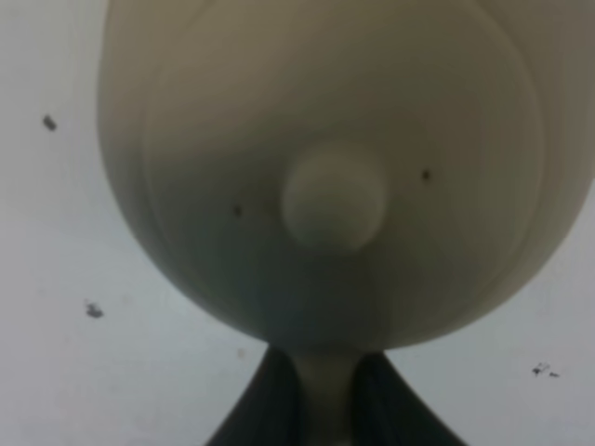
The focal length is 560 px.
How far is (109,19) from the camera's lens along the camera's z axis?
0.14m

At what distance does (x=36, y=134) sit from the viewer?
0.494ft

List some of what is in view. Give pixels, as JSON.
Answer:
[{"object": "brown teapot", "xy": [334, 130]}]

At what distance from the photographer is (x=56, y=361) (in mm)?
183

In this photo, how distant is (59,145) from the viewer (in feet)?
0.50

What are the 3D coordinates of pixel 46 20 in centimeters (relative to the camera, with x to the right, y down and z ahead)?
(-6.0, -5.0, 13.7)

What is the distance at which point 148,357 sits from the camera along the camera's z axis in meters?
0.18

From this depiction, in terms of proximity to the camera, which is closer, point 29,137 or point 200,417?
point 29,137

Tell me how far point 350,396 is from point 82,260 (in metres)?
0.10

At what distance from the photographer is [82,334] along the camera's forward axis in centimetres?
17.8

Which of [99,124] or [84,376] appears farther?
[84,376]

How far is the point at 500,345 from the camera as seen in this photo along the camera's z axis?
0.544 ft

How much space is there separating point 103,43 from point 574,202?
0.411 ft

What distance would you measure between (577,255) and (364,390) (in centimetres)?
8.8

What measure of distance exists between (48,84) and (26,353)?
90 mm

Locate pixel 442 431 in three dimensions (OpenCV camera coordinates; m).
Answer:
(0.021, 0.030, 0.082)

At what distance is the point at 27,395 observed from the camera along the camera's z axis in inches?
7.50

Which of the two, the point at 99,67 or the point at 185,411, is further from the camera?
the point at 185,411
